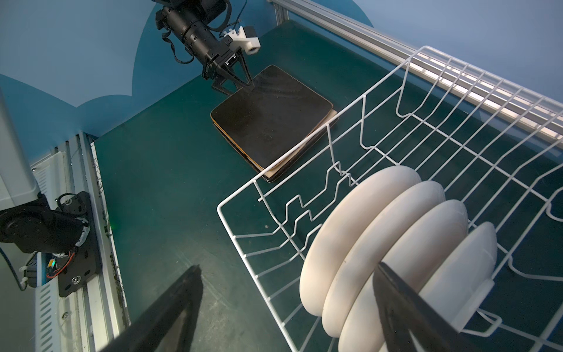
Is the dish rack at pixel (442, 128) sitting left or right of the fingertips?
right
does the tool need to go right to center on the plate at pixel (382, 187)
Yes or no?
yes
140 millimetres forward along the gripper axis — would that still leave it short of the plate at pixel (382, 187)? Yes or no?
no
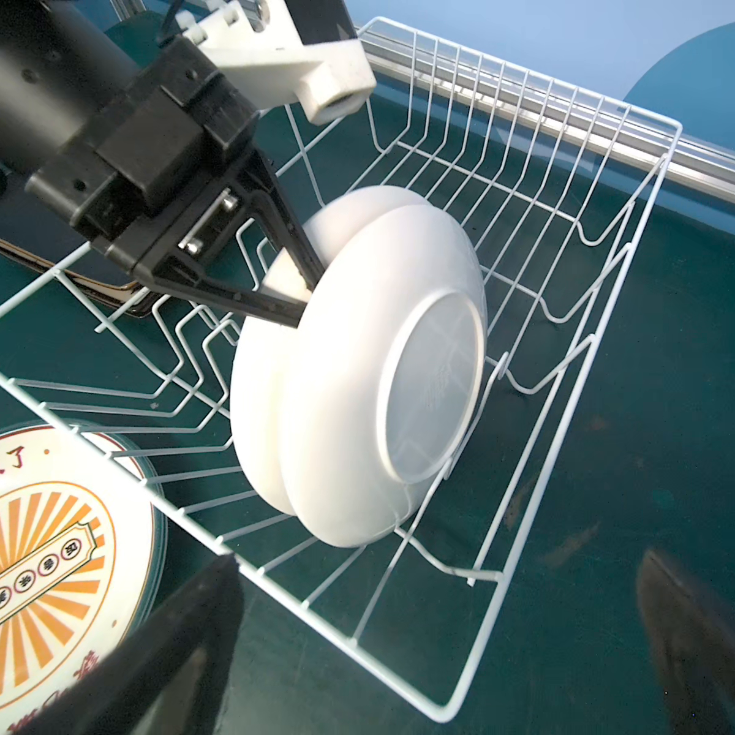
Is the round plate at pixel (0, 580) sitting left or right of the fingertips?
left
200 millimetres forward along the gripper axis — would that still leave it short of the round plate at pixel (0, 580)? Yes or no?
no
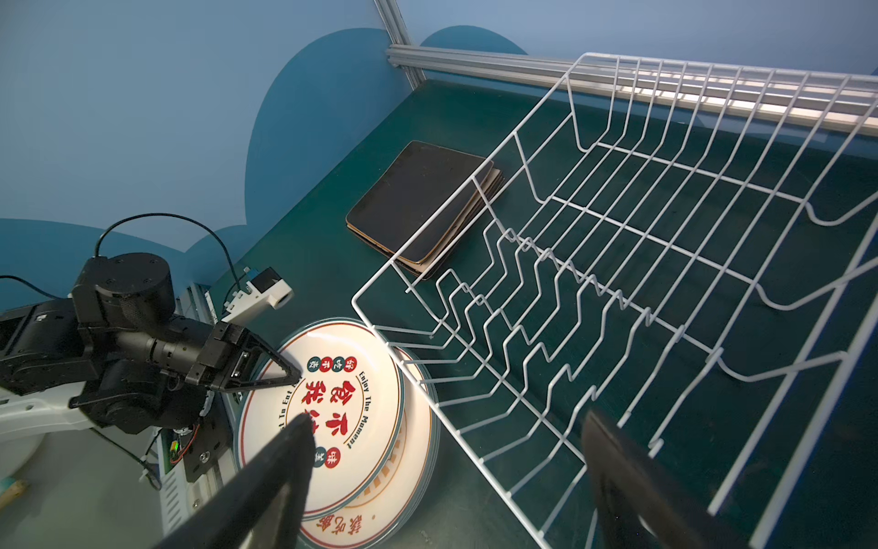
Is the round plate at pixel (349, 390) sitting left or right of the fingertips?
left
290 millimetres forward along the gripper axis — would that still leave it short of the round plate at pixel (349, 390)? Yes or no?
no
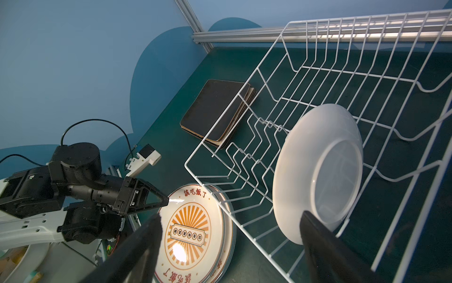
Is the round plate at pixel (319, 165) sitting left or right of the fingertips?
right
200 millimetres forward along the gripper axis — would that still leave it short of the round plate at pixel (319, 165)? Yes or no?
no
